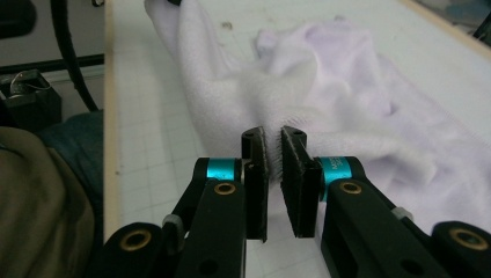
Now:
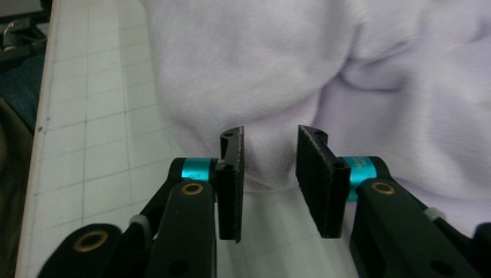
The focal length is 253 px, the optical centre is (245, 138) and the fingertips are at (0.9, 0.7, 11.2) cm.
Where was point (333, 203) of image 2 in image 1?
[304, 203]
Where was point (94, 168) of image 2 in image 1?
[157, 197]
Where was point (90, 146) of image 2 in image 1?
[153, 183]
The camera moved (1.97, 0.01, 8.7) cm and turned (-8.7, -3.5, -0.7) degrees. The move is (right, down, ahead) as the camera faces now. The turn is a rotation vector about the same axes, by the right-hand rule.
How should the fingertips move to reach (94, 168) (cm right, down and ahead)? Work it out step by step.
In image 1: (157, 197)
Lens distortion: small
Without the rotation = (157, 197) rotated by (8.7, 3.5, 0.7) degrees = (175, 156)
Parallax in x = 175 − 94 = 81 px
Pixels from centre = 175 − 245 = -70 px
Depth = (focal length × move right − pixels from centre × move ahead) / parallax = (253 × 1.97 − (-70) × 8.7) / 81 = (498.41 − (-609)) / 81 = 1107.41 / 81 = 13.7 cm
Right of the camera = (x − centre x) × depth / focal length = (94 − 245) × 13.7 / 253 = -8.2 cm
Down from the camera = (y − centre y) × depth / focal length = (168 − 138) × 13.7 / 253 = 1.6 cm
Offset = (right, down, depth) − fingertips = (-8.2, 1.6, 13.7) − (0.9, 0.7, 11.2) = (-9.1, 0.9, 2.5) cm
Between the fingers? no
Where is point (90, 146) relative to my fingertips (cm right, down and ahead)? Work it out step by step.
In image 1: (153, 183)
Lens distortion: small
Without the rotation = (153, 183) rotated by (8.7, 3.5, 0.7) degrees = (171, 143)
Parallax in x = 171 − 90 = 81 px
Pixels from centre = 171 − 245 = -74 px
Depth = (focal length × move right − pixels from centre × move ahead) / parallax = (253 × 1.97 − (-74) × 8.7) / 81 = (498.41 − (-643.8)) / 81 = 1142.21 / 81 = 14.1 cm
Right of the camera = (x − centre x) × depth / focal length = (90 − 245) × 14.1 / 253 = -8.6 cm
Down from the camera = (y − centre y) × depth / focal length = (146 − 138) × 14.1 / 253 = 0.4 cm
Offset = (right, down, depth) − fingertips = (-8.6, 0.4, 14.1) − (0.9, 0.7, 11.2) = (-9.5, -0.3, 2.9) cm
Between the fingers? no
